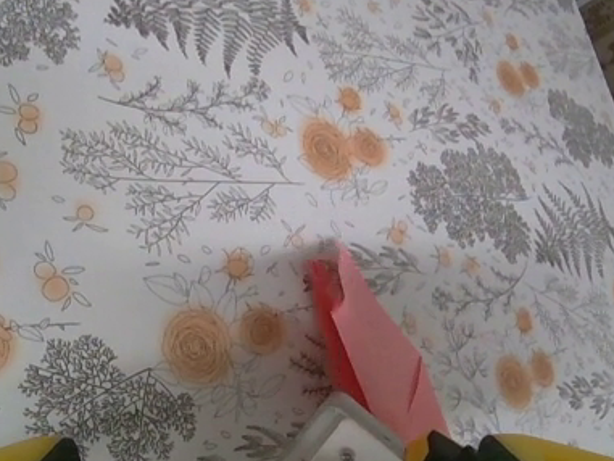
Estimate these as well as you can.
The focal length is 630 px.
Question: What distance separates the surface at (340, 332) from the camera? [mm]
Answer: Maybe 370 millimeters.

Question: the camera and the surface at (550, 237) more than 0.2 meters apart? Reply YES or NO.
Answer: YES.

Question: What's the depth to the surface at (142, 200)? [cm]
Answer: Looks like 33.2 centimeters.

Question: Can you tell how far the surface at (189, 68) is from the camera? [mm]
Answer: Close to 382 millimeters.

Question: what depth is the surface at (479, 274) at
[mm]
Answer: Looks like 490 millimeters.

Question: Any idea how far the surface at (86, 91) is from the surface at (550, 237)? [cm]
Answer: Around 42.0 centimeters, point to point.

